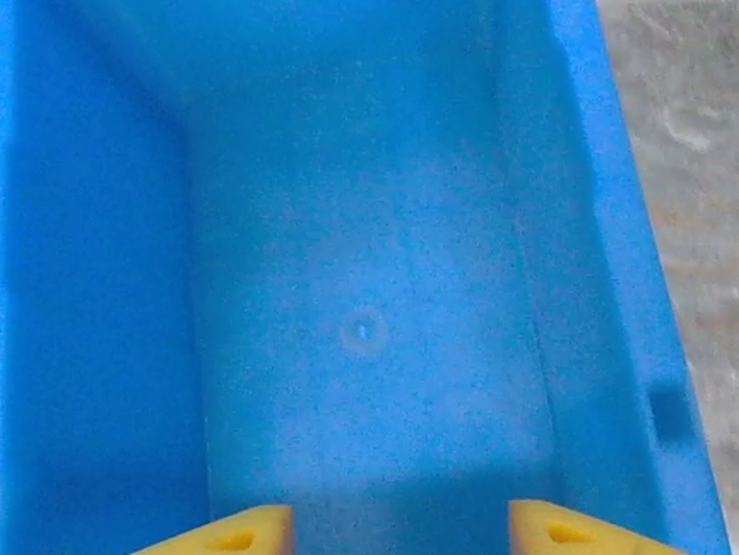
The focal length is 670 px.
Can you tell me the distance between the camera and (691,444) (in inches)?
4.90

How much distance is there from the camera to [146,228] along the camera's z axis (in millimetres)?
230

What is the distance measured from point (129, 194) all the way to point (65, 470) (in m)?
0.095

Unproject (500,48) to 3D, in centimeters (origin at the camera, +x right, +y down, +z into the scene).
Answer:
(4.6, -8.1, 23.5)

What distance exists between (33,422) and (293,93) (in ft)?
0.560

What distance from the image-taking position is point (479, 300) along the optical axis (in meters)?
0.245

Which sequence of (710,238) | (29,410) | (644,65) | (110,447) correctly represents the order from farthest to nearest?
1. (644,65)
2. (710,238)
3. (110,447)
4. (29,410)

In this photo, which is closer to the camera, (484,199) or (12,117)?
(12,117)

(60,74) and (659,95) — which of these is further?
(659,95)

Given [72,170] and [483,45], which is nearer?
[72,170]

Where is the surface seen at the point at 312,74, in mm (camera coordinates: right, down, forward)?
(-23, -83, 276)

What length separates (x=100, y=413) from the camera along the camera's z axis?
0.182 m

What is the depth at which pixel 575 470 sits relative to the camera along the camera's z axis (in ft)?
0.665

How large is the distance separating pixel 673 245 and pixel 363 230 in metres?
0.116

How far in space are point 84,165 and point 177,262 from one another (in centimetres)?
6.3

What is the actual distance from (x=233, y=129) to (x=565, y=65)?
16.1 centimetres

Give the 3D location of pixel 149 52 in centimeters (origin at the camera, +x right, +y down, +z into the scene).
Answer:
(-8.0, -8.2, 24.6)

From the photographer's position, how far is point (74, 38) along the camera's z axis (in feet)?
0.664

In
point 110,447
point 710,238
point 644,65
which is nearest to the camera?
point 110,447

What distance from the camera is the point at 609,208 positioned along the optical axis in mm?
139

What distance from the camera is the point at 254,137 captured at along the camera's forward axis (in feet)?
0.902

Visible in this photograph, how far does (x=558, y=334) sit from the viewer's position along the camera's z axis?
0.201 metres

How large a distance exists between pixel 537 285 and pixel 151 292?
0.130 meters
